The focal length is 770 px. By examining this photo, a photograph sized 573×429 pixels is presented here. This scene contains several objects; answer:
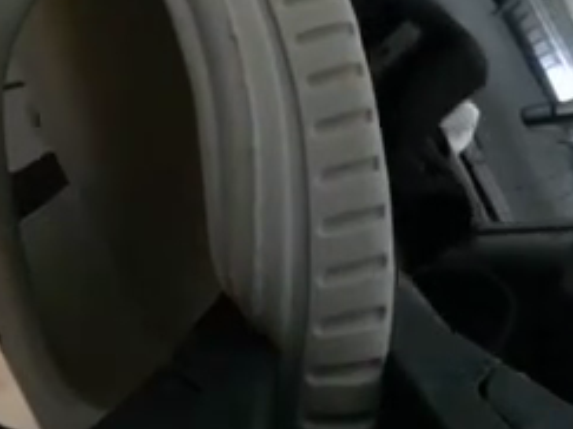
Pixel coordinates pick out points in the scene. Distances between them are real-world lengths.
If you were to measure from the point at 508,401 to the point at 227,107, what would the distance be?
1.52 inches

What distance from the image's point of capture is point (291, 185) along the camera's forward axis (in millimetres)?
78

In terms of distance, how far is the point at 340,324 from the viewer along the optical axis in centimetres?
8.0

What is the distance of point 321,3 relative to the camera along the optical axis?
0.267 ft

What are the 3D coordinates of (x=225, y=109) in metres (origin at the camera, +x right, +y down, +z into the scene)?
(-0.006, -0.011, 0.078)

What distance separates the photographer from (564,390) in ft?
0.92

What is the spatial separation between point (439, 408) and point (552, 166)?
17.233ft

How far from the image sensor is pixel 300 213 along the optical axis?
7.8 cm

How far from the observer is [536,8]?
15.383 ft

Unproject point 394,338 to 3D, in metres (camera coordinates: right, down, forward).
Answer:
(0.011, 0.013, 0.083)

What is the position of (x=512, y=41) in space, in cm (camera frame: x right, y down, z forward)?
(145.0, -112.0, 498.1)

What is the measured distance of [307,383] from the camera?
0.08m

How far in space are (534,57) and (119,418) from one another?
523.2 centimetres

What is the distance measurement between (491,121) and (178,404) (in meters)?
5.13

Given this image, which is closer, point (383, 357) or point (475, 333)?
point (383, 357)

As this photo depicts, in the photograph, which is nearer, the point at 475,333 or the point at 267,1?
the point at 267,1

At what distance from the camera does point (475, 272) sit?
0.31 meters

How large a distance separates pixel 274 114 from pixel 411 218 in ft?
0.87

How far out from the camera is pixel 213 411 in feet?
0.22
